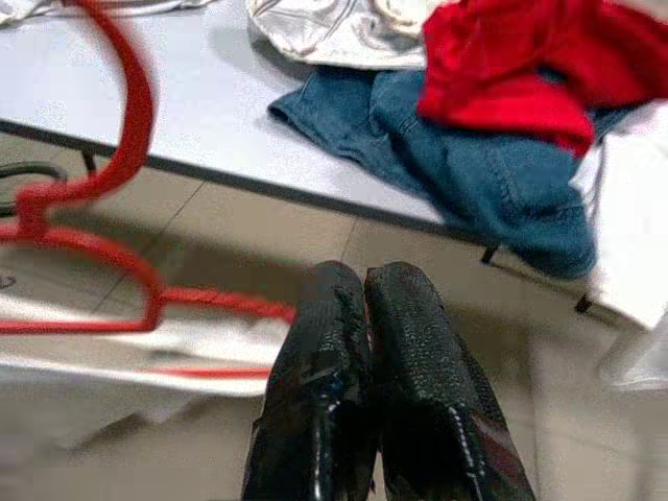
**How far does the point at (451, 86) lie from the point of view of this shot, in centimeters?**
Somewhere near 34cm.

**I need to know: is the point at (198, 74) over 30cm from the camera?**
yes

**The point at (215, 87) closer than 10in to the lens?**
no

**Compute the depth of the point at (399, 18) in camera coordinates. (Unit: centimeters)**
The depth is 47cm.

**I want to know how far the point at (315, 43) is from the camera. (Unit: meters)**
Somewhere near 0.48m.

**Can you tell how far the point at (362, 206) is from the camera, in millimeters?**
I'd estimate 355mm.

